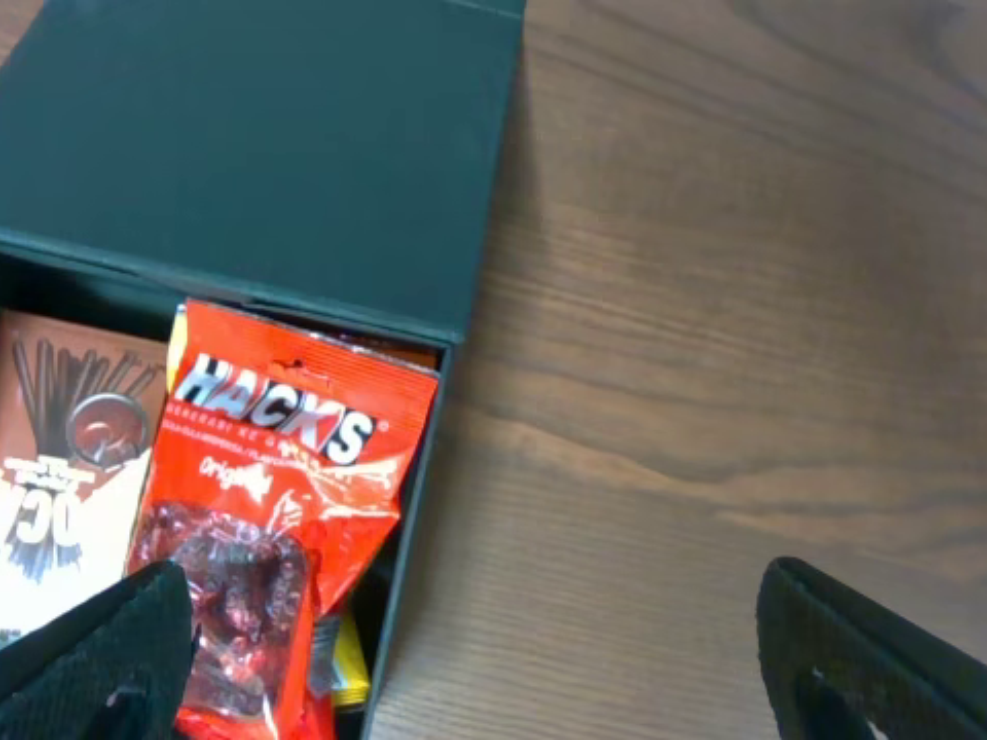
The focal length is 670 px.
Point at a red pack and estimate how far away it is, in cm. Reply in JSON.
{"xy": [295, 412], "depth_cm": 24.8}
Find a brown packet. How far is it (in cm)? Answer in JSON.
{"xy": [33, 547], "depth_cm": 27.7}
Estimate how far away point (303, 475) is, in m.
0.247
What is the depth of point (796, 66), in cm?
33.7
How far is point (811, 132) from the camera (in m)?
0.337
